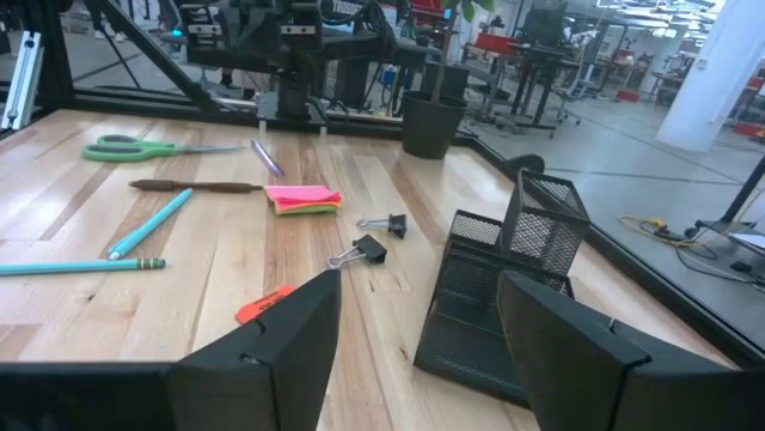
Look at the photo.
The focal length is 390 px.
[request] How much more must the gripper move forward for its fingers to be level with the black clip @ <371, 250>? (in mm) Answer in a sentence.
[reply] The fingertips would come level with the black clip @ <371, 250> after a forward move of 251 millimetres.
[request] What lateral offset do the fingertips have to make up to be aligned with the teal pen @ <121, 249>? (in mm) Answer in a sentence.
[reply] Centering the tool tip on the teal pen @ <121, 249> calls for a sideways translation of 234 millimetres to the left.
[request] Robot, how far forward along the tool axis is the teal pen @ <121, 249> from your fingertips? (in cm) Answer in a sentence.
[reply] The axial distance from the jaws to the teal pen @ <121, 249> is 20.0 centimetres.
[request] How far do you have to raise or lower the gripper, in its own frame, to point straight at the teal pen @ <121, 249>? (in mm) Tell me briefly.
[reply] Move the gripper 84 millimetres down.
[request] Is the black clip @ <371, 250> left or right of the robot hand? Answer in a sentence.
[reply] With the gripper as reference, the black clip @ <371, 250> sits to the left.
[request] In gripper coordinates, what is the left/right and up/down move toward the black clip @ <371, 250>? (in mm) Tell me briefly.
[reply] You'd move 24 millimetres to the left and 109 millimetres down.
